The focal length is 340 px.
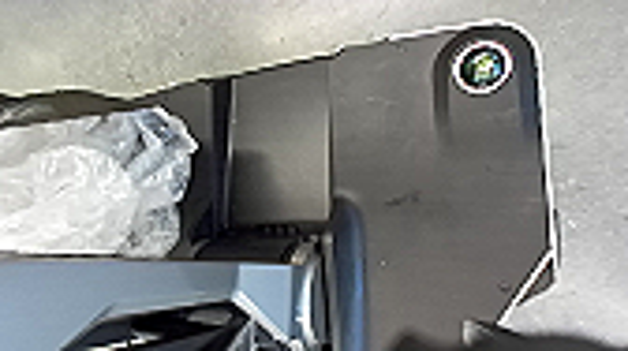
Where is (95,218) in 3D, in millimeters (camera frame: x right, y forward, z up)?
(-194, 300, -38)

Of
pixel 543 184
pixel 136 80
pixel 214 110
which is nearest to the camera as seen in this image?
pixel 543 184

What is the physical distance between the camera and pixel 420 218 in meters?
0.375

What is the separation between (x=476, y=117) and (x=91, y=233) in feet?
1.277

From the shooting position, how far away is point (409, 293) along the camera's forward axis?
37.4cm

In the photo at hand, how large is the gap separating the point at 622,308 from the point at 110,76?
1.233m

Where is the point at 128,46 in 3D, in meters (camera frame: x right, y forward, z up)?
(-0.490, 0.898, 0.344)

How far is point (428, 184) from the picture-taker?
374 millimetres

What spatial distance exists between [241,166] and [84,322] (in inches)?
14.18

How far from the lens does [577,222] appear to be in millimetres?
559

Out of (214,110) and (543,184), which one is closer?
(543,184)

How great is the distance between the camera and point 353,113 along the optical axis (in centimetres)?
40.9

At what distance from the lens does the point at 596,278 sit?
55.4cm

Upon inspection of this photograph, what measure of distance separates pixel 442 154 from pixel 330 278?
0.183 m

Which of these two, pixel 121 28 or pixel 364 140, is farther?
pixel 121 28

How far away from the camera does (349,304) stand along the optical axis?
381 millimetres

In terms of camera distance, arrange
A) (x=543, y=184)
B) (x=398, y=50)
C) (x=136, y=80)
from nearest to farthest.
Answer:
(x=543, y=184), (x=398, y=50), (x=136, y=80)

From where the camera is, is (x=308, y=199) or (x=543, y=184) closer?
(x=543, y=184)

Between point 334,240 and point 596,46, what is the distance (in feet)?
1.733

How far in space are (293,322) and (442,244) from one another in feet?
0.584

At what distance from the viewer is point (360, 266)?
387 millimetres

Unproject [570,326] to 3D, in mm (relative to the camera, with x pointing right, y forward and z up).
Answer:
(436, 574, -258)

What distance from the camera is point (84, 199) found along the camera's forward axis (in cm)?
29.5
